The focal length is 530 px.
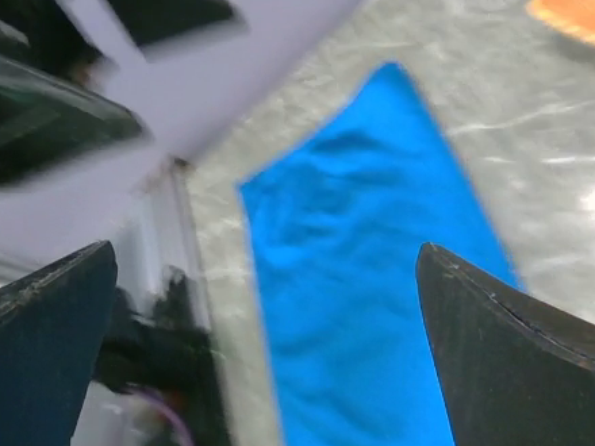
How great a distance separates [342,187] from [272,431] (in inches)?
9.30

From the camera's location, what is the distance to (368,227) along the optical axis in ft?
1.609

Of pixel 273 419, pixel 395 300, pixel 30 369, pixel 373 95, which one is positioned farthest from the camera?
pixel 373 95

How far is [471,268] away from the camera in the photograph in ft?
0.401

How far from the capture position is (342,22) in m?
0.635

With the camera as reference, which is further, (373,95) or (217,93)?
(217,93)

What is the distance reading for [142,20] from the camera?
28.0 centimetres

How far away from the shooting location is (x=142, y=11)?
275 mm

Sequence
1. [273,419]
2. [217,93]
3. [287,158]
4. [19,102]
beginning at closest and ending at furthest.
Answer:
1. [19,102]
2. [273,419]
3. [287,158]
4. [217,93]

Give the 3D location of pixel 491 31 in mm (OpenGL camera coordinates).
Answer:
(177, 175, -479)

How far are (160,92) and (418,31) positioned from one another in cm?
32.5

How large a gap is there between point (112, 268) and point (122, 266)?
0.625m

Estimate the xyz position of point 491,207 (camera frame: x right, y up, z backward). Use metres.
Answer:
(0.153, 0.013, -0.423)

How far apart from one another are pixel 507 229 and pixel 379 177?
13.3cm

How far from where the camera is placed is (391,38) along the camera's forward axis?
1.838 feet

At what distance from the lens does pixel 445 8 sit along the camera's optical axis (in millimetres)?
524

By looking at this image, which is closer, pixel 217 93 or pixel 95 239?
pixel 217 93

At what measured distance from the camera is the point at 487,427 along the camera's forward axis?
0.102m

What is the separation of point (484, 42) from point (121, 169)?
1.659ft

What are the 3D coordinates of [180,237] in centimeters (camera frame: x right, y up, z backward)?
(-15.0, -1.8, -67.9)

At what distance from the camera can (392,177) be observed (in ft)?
1.613

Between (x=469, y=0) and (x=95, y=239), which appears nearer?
(x=469, y=0)

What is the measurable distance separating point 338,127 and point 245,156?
5.71 inches
